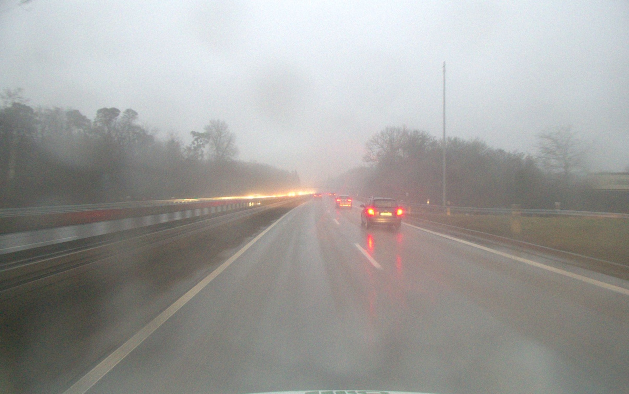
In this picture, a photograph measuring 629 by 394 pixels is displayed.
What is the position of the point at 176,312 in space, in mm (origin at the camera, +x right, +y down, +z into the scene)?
(-1791, 1436, 6940)

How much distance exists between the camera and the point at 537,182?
14275 millimetres

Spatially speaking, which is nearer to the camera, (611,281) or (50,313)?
(50,313)

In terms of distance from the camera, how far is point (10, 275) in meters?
5.44

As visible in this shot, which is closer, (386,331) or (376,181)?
(386,331)

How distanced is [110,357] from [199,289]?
348 centimetres

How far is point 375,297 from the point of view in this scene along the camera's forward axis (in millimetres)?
8054

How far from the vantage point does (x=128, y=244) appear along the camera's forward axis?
8.89 meters

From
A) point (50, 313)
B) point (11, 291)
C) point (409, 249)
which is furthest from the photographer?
point (409, 249)

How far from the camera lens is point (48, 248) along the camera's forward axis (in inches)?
279

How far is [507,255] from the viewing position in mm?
14457

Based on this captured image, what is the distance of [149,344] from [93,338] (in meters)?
0.68

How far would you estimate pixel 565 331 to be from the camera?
6.15m

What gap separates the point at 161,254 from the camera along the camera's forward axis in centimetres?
1264

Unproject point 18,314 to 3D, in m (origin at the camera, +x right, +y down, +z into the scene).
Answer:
(-3.86, 1.45, 6.97)

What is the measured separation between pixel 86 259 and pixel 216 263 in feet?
14.7

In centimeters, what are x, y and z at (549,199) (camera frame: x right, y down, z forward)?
(634, 6, 1424)

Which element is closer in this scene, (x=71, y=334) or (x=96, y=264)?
(x=71, y=334)

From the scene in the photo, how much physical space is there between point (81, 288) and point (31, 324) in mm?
2555

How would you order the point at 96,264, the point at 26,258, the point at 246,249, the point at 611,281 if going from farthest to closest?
1. the point at 246,249
2. the point at 611,281
3. the point at 96,264
4. the point at 26,258

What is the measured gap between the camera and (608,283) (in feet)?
31.9

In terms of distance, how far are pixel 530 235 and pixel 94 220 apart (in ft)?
47.0

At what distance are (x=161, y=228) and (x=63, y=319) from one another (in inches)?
245
